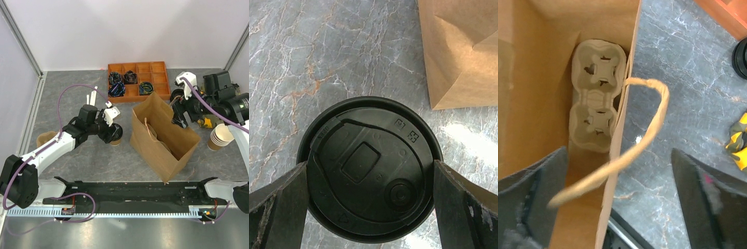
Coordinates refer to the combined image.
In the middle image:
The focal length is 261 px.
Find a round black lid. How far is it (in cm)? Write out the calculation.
Location: (368, 165)
Edge pixels: (355, 240), (380, 97)
Size in pixels = sqrt((380 - 355)**2 + (240 - 97)**2) = 145 px
True size ~ 8.4 cm
Distance from the camera = focal length * true size / size in pixels = 261 * 8.4 / 145 = 15.1 cm
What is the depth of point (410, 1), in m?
0.260
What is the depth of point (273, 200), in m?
0.091
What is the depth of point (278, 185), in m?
0.105
